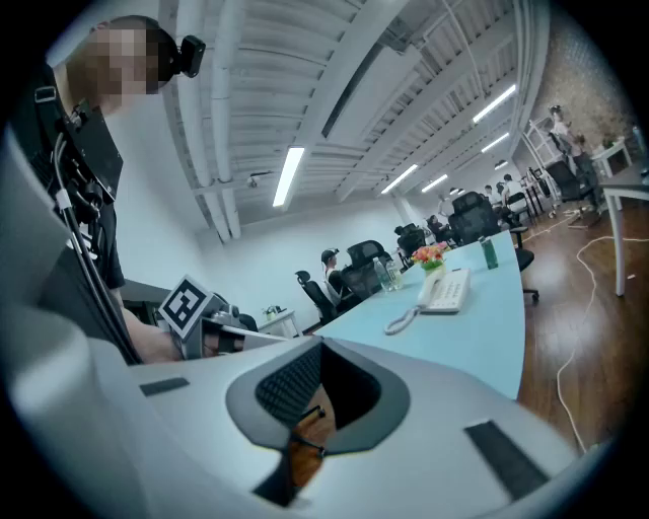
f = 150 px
Going straight from the spot at pixel 437,239 to the telephone seen at 447,289 covers 4.23 m.
The offset in depth of the spot at pixel 234,150 relative to the spot at pixel 223,332 is 1.57 m.
Out of the telephone seen at 447,289 and the spot at pixel 437,239, closest to the camera is the telephone seen at 447,289.
The spot at pixel 257,285 is at a depth of 2.88 m.
The camera sees the spot at pixel 293,294 at a depth of 3.08 m.
Measured from the camera, the spot at pixel 210,139 is 1.23 m away.
The distance between the lens and the spot at pixel 316,290 is 1.99 m.
